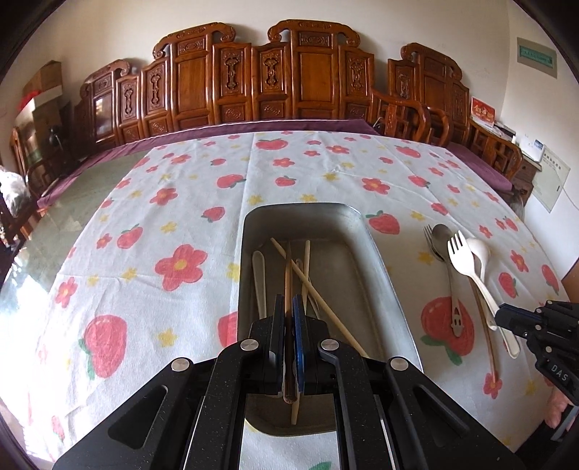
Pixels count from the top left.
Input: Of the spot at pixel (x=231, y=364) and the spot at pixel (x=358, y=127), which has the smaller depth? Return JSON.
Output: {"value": "spot at pixel (x=231, y=364)"}
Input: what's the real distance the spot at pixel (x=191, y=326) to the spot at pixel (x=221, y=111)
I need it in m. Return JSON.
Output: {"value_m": 1.228}
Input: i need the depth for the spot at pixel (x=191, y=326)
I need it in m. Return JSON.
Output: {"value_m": 0.192}
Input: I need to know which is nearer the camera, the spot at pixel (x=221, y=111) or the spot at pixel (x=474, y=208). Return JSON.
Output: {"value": "spot at pixel (x=474, y=208)"}
